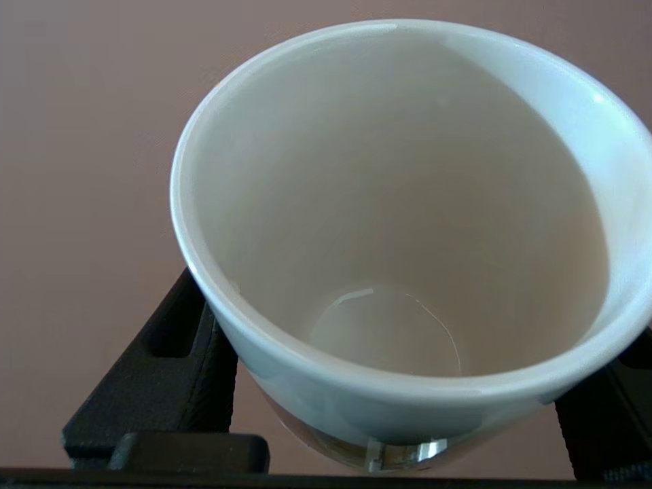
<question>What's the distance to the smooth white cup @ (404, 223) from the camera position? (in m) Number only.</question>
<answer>0.139</answer>
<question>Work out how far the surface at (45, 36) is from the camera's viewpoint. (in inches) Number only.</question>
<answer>13.1</answer>
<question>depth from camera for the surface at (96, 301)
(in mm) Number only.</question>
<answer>353</answer>
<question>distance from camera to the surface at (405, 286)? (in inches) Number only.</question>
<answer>6.1</answer>
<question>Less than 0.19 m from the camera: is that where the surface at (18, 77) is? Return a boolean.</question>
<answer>False</answer>
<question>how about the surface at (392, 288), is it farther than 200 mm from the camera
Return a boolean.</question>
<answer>False</answer>
